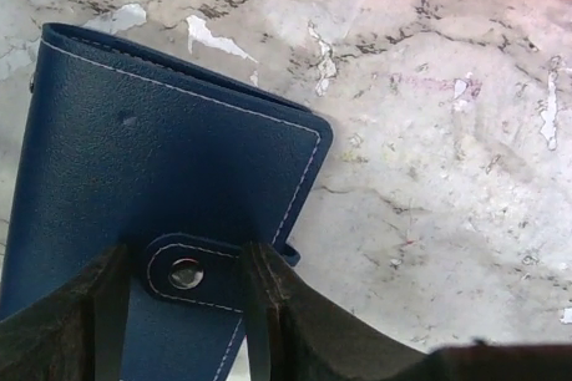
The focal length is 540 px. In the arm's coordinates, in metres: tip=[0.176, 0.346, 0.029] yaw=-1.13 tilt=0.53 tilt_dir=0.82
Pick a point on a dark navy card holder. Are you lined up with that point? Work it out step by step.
Dark navy card holder: at (173, 157)
Where the gripper would land: (187, 253)
Gap right in the picture ~ -0.002 m
Gap up in the picture ~ 0.029 m
Picture right, in the arm's axes = (cos(yaw), sin(yaw)) = (cos(-1.13), sin(-1.13)) = (0.427, -0.904)
Picture up, in the arm's axes = (-sin(yaw), cos(yaw)) = (0.904, 0.427)
Move = gap right * picture right + gap up * picture up = -0.002 * (0.427, -0.904) + 0.029 * (0.904, 0.427) = (0.025, 0.014) m
Goal = tip + move = (0.176, 0.346) + (0.025, 0.014) = (0.201, 0.360) m
Length of the move = sqrt(0.025**2 + 0.014**2) = 0.029 m
Lined up (within 0.02 m)? 0.029 >= 0.02, so no
